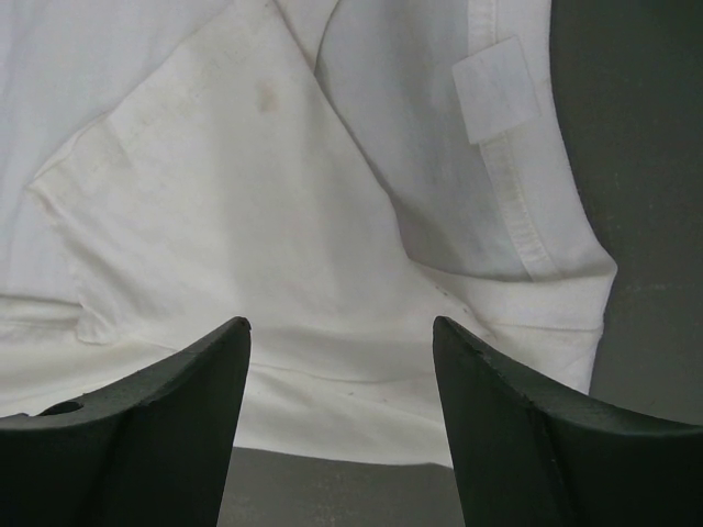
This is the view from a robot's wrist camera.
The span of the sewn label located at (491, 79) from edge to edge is 1.0 inches.
